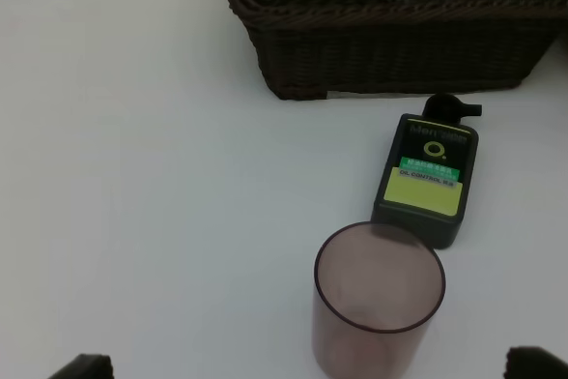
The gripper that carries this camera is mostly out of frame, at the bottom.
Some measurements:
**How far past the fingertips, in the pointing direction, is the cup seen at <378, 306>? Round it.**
23 cm

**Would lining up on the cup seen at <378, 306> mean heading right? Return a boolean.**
true

